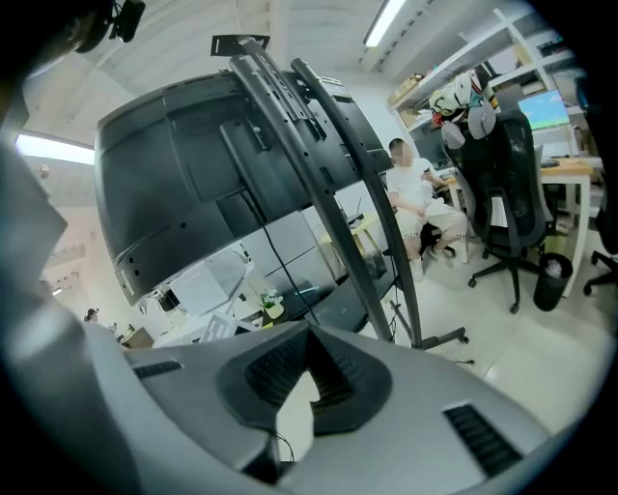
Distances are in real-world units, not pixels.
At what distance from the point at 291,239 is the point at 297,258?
17.4 cm

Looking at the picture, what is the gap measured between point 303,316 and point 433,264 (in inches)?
52.82

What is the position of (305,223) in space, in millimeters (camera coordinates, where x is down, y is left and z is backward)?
(-192, 12, -1221)

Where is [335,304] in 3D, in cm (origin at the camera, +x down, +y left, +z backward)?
(22.7, -11.3, -54.9)

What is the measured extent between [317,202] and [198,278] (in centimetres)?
75.9

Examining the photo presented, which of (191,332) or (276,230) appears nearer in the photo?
(191,332)

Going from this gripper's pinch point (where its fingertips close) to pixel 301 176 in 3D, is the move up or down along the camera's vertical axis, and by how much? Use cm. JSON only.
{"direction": "up", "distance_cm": 20.4}

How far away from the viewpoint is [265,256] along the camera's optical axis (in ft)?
3.79

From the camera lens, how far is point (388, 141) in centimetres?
157.6

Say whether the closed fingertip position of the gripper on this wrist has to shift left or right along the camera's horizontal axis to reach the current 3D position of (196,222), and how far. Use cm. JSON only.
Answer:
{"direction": "left", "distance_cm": 23.1}

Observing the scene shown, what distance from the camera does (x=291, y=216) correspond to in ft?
3.88

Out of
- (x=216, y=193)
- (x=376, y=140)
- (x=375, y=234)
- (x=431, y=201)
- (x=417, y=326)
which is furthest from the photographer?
(x=375, y=234)

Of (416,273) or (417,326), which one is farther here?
(416,273)

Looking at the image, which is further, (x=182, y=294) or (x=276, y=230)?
(x=276, y=230)

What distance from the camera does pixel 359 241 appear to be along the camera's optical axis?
1.15m

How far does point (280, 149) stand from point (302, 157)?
0.12m

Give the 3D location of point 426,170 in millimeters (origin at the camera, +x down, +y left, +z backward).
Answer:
(-672, -1057, -994)

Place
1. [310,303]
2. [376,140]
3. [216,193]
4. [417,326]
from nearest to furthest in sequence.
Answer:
[216,193] → [417,326] → [376,140] → [310,303]

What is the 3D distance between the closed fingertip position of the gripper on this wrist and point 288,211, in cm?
29.7

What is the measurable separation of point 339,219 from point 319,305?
414 mm

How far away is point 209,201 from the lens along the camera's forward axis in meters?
0.30

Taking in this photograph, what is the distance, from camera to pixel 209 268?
0.69 meters

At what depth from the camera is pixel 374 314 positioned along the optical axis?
0.38 metres

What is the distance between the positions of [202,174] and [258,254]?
0.89 meters

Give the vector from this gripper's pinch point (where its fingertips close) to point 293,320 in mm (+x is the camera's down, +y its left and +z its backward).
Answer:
(404, 79, -737)

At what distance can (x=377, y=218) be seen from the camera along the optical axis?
1007mm

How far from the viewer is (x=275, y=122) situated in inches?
10.24
